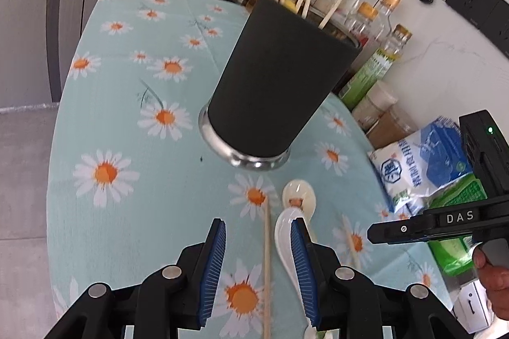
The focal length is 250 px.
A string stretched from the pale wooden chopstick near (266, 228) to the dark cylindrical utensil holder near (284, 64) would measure 149mm.
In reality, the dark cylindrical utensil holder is 96mm wide.
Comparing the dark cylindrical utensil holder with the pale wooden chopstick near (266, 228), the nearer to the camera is the dark cylindrical utensil holder.
